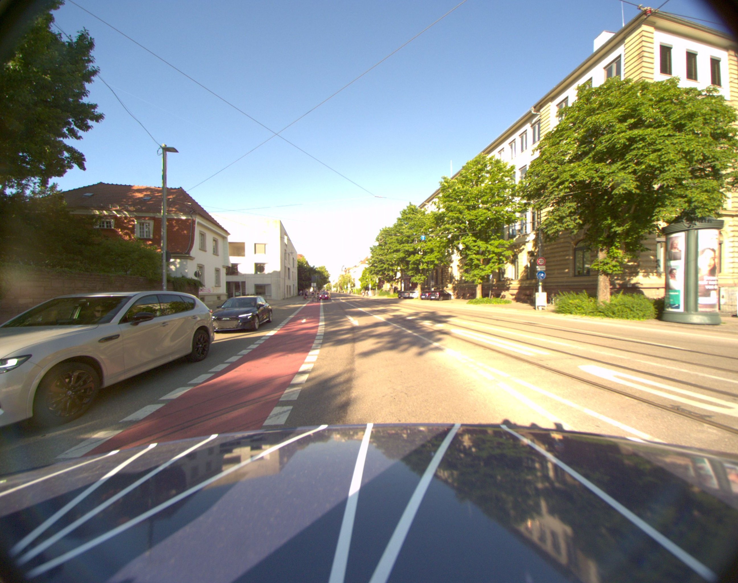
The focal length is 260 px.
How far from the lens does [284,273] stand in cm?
4722

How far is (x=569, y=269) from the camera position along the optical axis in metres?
22.3

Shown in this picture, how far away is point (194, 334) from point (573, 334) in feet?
38.6

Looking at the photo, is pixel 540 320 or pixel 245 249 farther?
pixel 245 249

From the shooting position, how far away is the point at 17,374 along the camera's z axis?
2.79 meters

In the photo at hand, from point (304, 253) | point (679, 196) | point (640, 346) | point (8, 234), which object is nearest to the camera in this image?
point (640, 346)

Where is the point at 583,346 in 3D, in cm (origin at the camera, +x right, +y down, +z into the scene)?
(601, 148, 732)

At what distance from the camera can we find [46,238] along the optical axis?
11755 millimetres

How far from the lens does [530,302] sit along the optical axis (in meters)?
26.4

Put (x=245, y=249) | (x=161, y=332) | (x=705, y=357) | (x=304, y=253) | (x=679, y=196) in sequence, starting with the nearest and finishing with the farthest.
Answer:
(x=161, y=332) < (x=705, y=357) < (x=679, y=196) < (x=245, y=249) < (x=304, y=253)

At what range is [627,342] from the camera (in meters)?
7.90

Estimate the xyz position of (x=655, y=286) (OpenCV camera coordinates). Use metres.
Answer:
(18.91, -0.54, 17.21)

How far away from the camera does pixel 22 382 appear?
111 inches

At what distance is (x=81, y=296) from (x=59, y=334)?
1021 centimetres

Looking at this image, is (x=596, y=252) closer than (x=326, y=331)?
No

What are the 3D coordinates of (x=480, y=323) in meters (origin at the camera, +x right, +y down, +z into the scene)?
(5.32, 1.39, 12.51)

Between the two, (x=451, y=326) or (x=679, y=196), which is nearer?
(x=451, y=326)

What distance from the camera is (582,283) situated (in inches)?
823

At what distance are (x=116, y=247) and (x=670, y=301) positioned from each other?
2789 cm

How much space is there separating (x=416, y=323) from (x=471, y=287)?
27.2m

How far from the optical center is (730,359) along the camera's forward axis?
6.02m

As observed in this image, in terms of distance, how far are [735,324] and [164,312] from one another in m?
21.2

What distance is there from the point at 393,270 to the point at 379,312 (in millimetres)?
39426
